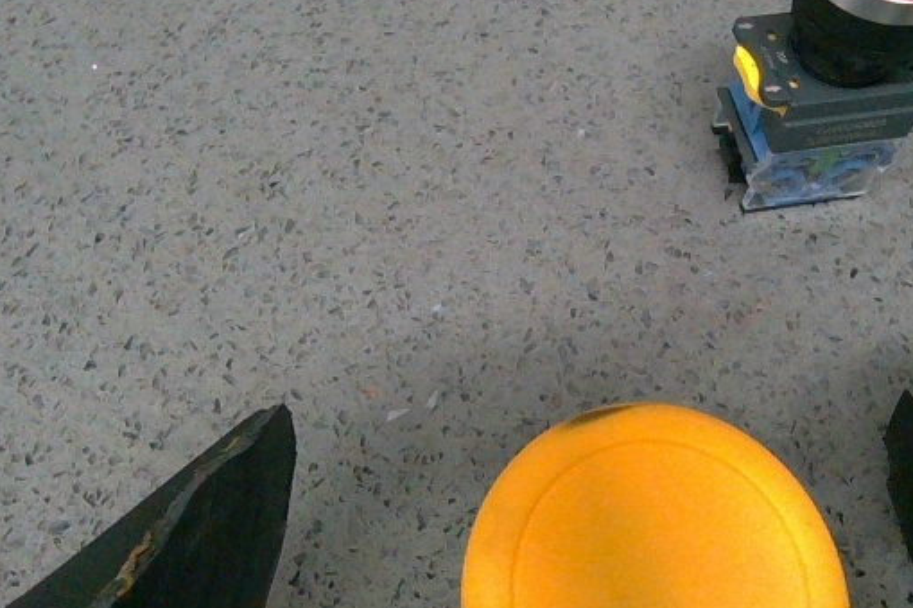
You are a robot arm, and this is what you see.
Give the distance from the end effector fingertips to the yellow button seen at (650,556).
a) 0.009 meters
b) 0.029 meters
c) 0.016 meters

b) 0.029 meters

